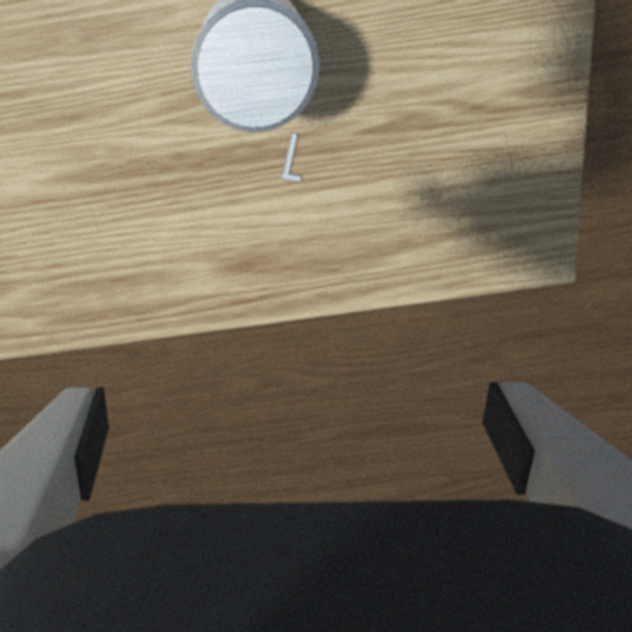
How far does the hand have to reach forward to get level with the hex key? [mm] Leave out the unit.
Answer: 375
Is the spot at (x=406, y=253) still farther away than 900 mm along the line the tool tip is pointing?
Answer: No.
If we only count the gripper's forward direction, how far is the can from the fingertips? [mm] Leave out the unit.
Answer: 259
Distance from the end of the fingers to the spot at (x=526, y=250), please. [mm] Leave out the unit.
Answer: 450
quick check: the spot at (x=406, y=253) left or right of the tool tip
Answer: right
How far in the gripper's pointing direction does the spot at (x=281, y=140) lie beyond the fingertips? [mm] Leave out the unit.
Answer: 380
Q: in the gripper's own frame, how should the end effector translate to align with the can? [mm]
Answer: 5 left; 24 up
